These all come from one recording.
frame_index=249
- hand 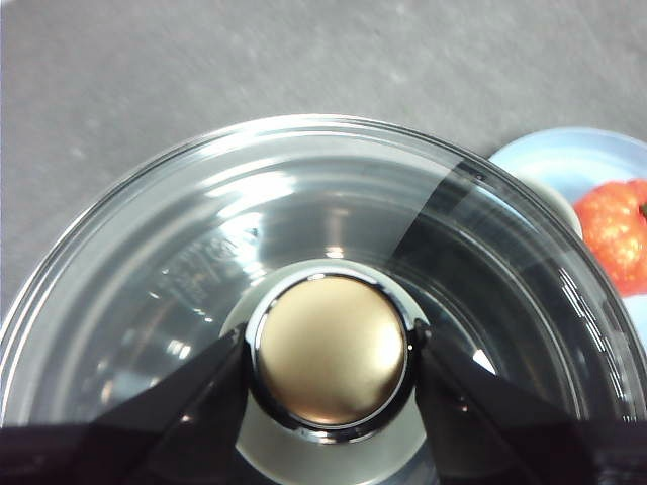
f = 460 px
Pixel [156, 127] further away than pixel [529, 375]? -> Yep.
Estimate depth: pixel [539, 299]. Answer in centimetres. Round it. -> About 17 centimetres.
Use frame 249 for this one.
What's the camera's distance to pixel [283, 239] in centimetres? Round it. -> About 19 centimetres.
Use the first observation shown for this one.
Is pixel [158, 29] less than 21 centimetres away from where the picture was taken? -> Nope.
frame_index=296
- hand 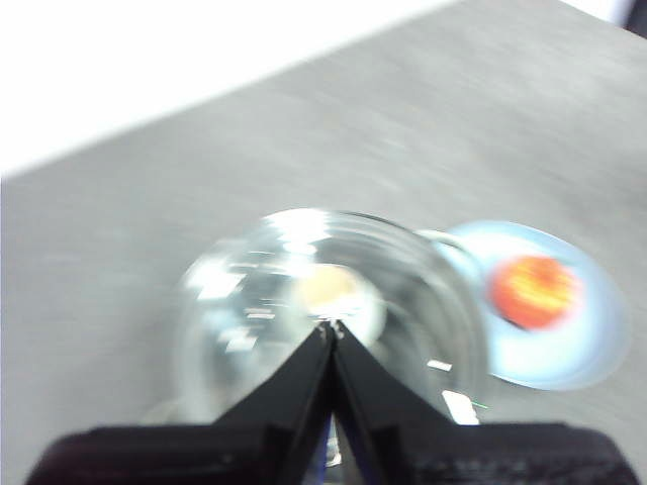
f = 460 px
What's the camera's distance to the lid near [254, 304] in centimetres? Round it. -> About 40 centimetres.
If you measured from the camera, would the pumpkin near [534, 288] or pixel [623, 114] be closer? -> The pumpkin near [534, 288].
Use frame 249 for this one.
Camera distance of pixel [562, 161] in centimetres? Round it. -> About 37 centimetres.
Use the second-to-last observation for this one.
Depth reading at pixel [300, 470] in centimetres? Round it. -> About 13 centimetres.
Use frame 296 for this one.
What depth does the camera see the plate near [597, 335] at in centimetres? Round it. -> About 49 centimetres.
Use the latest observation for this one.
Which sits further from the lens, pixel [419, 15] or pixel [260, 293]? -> Pixel [419, 15].
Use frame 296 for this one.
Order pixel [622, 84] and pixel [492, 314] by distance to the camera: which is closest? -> Pixel [492, 314].
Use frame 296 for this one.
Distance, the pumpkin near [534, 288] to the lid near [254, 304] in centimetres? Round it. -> About 28 centimetres.
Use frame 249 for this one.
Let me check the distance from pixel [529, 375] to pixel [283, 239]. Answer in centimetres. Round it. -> About 11 centimetres.
